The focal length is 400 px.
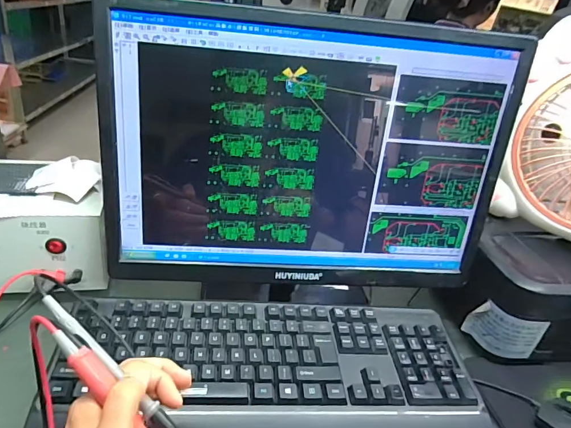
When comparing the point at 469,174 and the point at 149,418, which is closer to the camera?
the point at 149,418

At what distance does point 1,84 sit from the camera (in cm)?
216.6

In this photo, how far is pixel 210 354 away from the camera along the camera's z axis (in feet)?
1.35

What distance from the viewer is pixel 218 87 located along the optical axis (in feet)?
1.30

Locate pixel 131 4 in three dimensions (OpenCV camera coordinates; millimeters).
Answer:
(-141, -192, 357)

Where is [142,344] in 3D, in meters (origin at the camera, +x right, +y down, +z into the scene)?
(-0.148, 0.135, 0.407)

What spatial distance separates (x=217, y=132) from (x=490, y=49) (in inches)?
11.49

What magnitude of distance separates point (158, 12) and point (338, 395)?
407 millimetres

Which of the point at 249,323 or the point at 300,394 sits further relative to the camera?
the point at 249,323

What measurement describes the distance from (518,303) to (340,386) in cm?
22.8

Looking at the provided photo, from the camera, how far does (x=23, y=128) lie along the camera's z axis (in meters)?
2.40

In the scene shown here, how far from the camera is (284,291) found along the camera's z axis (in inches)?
22.26

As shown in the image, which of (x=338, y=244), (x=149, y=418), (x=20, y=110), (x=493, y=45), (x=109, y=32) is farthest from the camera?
(x=20, y=110)

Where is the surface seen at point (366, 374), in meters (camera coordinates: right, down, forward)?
(0.085, 0.168, 0.427)

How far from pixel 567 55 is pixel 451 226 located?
0.23 meters

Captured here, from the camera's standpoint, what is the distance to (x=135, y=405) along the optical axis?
249 mm

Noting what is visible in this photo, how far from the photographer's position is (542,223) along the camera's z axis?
54.2cm

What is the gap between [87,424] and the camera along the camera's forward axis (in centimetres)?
24.5

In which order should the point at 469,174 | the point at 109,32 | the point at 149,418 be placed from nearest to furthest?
the point at 149,418 → the point at 109,32 → the point at 469,174

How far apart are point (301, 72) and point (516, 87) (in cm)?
23.3

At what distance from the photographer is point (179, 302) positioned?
1.507 ft

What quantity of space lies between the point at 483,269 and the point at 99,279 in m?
0.48

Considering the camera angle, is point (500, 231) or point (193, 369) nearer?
point (193, 369)
